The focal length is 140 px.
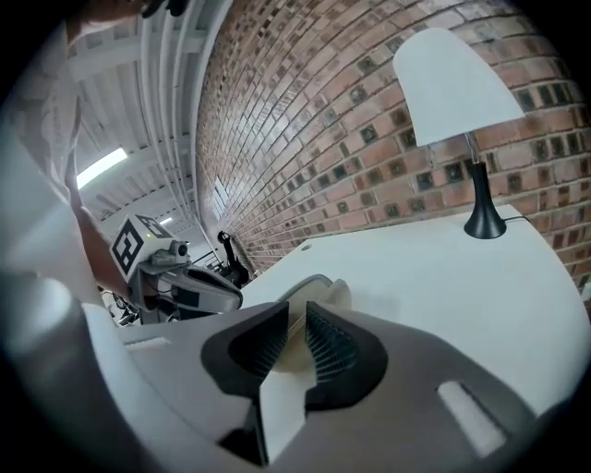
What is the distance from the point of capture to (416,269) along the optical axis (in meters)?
0.206

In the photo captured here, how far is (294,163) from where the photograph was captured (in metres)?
0.567

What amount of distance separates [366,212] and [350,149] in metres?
0.216

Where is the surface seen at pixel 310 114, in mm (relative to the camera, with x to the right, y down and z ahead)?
(49, -425, 397)

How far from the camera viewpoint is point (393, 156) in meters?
0.304

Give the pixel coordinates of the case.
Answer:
(319, 296)

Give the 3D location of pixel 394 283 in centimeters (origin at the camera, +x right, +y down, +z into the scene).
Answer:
(17.5, 8.5, 21.2)

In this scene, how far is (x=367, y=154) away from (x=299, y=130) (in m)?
0.281

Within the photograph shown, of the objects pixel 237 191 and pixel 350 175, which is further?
pixel 237 191

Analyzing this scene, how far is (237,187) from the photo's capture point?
1079 millimetres

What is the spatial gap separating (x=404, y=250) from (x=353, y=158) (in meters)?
0.309

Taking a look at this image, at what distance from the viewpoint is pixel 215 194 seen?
1.665 meters

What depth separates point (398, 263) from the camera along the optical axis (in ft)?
0.812

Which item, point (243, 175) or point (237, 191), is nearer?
point (243, 175)

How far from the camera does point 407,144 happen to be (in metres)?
0.263

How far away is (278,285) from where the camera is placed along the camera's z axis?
0.434 metres

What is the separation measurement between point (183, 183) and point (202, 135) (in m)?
1.951

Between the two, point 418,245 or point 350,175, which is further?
point 350,175
